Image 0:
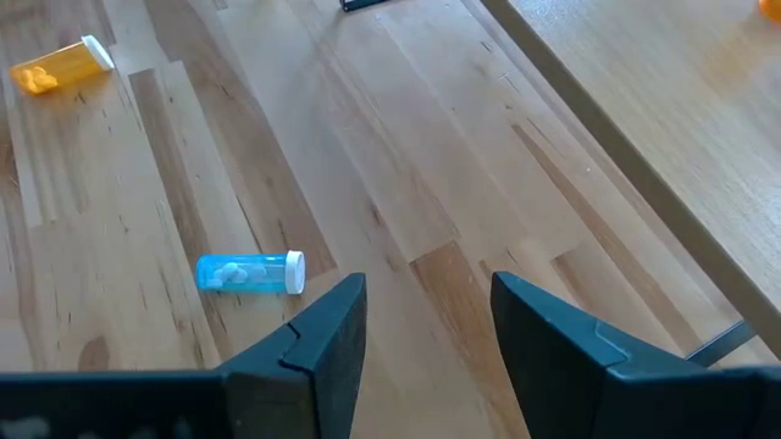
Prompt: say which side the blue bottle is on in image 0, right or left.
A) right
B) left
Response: B

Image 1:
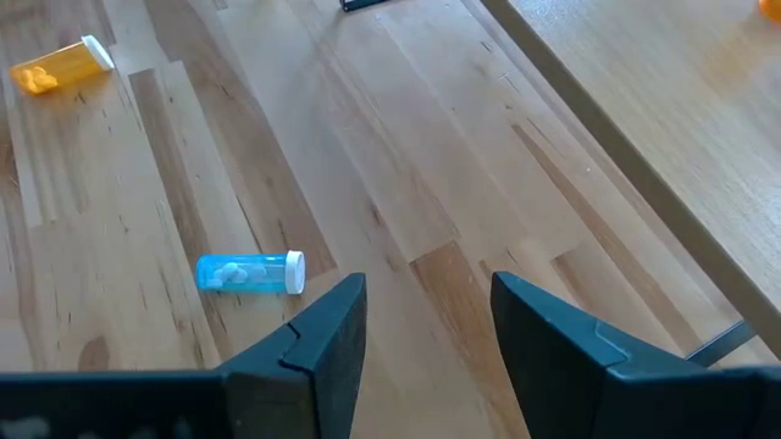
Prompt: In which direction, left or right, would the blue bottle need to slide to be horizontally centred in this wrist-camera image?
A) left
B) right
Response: B

